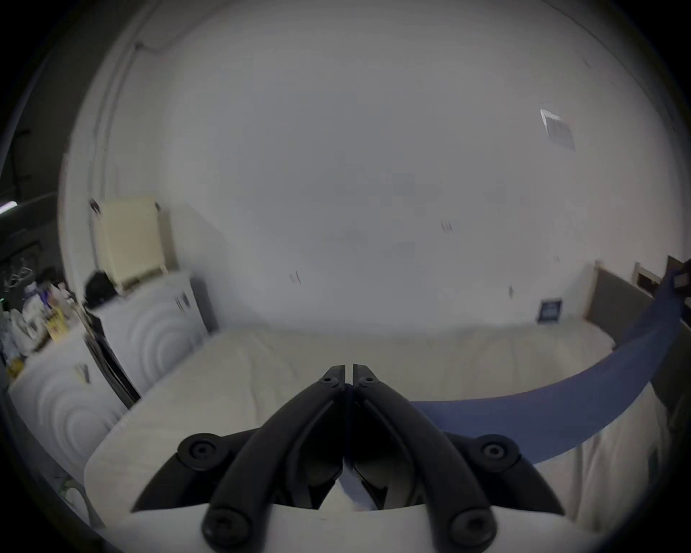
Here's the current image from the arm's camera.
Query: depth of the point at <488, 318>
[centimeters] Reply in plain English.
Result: It's roughly 78.3 cm from the lens.
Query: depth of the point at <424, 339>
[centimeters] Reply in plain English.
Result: It's roughly 72.5 cm from the lens.
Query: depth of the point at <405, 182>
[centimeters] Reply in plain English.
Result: It's roughly 68.7 cm from the lens.
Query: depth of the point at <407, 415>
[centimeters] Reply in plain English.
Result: It's roughly 6.2 cm from the lens.
